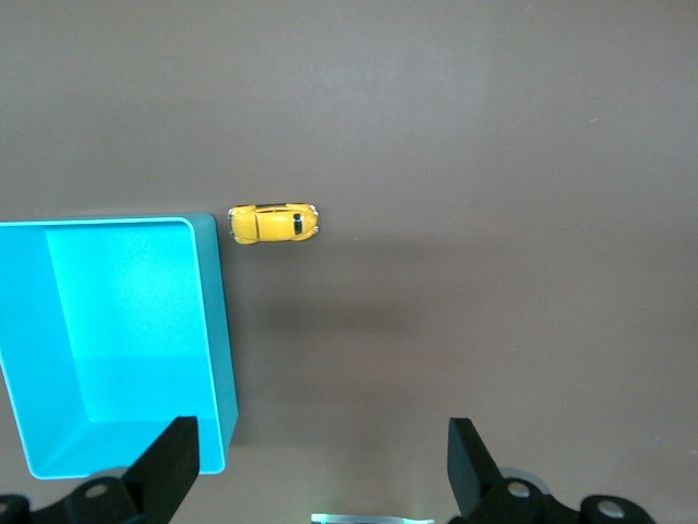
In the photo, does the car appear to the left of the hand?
yep
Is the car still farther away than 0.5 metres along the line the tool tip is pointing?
nope
